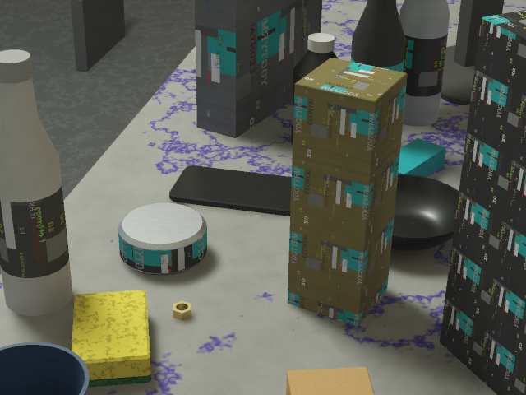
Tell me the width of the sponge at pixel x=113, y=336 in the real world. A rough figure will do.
0.06m
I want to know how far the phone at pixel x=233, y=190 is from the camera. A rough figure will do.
1.05m
